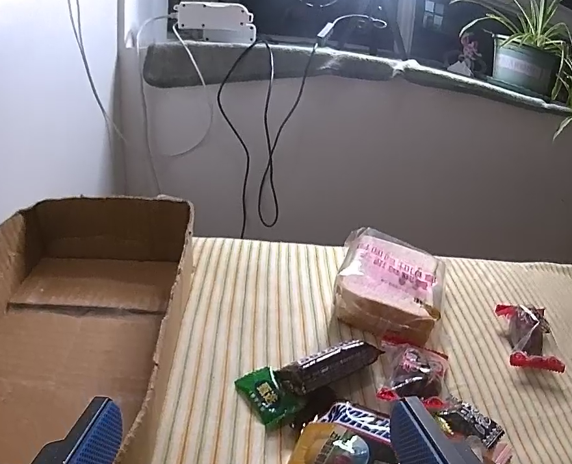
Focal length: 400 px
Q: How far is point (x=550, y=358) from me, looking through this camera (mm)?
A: Approx. 268 mm
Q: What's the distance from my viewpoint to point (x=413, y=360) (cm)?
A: Approx. 24.2 cm
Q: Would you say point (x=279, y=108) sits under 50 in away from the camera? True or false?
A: True
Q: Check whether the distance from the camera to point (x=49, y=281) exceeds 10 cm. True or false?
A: True
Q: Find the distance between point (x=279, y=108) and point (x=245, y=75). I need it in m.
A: Approx. 0.079 m
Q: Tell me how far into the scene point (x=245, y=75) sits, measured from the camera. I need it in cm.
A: Approx. 62.8 cm
